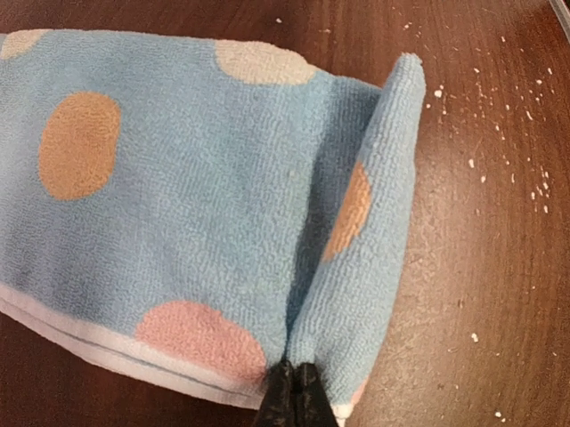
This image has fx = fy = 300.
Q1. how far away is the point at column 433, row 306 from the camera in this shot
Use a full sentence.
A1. The range from the camera to the point at column 433, row 306 is 11.3 cm.

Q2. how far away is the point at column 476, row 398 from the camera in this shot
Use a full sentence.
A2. The range from the camera to the point at column 476, row 398 is 10.7 cm.

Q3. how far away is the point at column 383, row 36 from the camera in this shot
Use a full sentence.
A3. The range from the camera to the point at column 383, row 36 is 13.8 cm.

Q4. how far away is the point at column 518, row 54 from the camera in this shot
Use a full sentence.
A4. The range from the camera to the point at column 518, row 54 is 15.5 cm.

